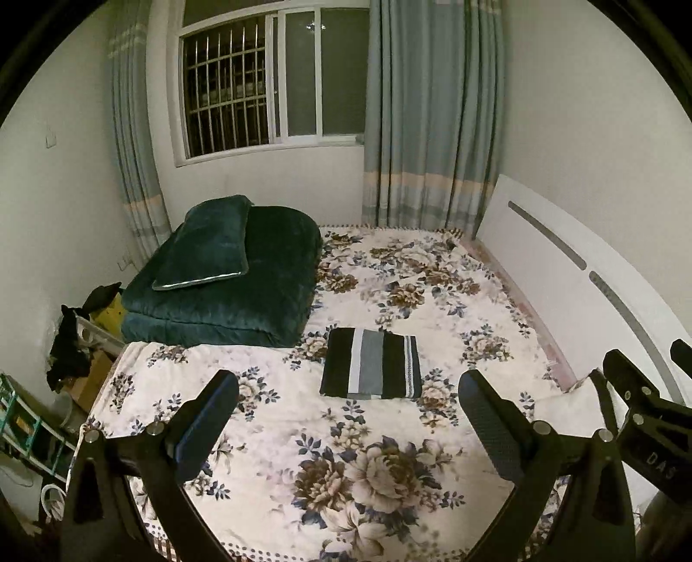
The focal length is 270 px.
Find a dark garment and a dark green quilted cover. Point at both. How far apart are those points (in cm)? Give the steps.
Dark garment: pixel (366, 363), depth: about 78.5 cm
Dark green quilted cover: pixel (263, 307), depth: about 84.8 cm
Offset across the image: about 37.8 cm
Depth offset = 84.8 - 78.5 = 6.3 cm
Distance = sqrt(offset across the image^2 + depth offset^2) = sqrt(37.8^2 + 6.3^2) = 38.3 cm
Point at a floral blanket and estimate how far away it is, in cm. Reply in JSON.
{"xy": [306, 475], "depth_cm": 53.8}
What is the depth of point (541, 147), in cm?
95.9
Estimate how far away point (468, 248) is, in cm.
140.8
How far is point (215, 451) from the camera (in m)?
0.56
